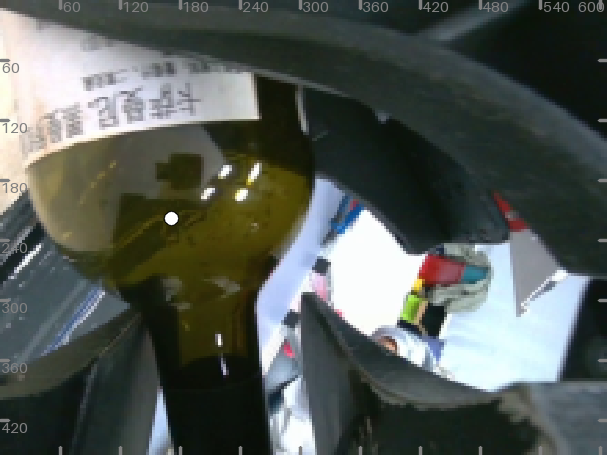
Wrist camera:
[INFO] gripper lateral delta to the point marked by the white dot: 1.0 centimeters to the left
